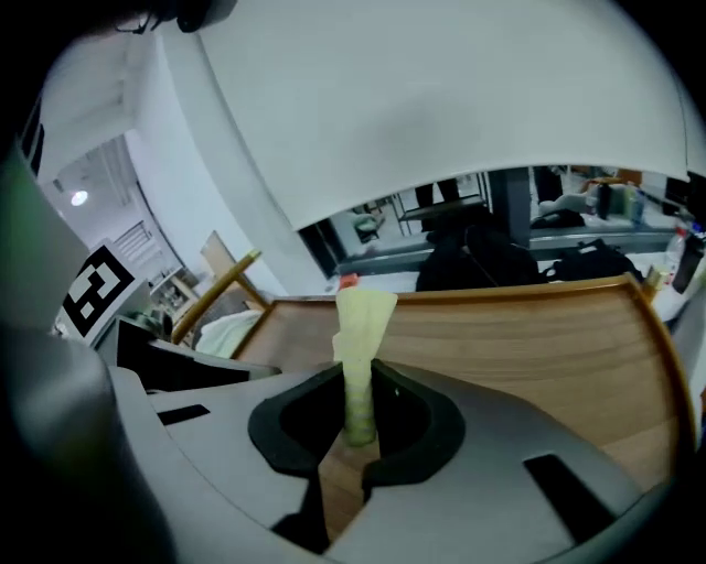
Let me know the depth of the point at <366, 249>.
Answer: 112.1 cm
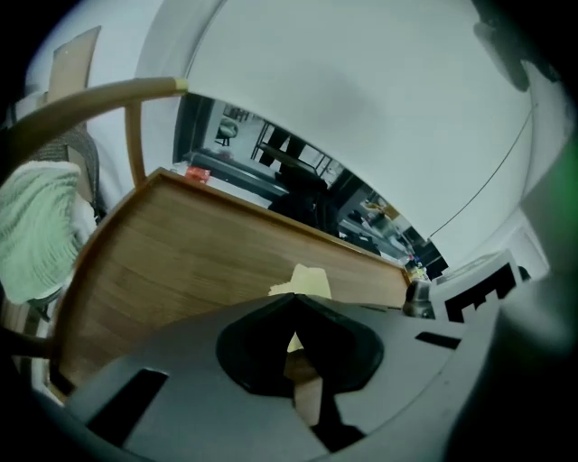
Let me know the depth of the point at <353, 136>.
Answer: 41.7 cm
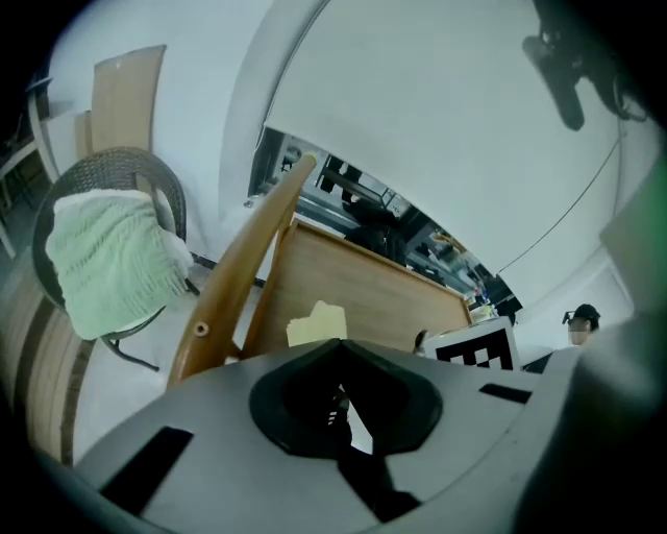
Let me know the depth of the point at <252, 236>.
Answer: 11.1 cm
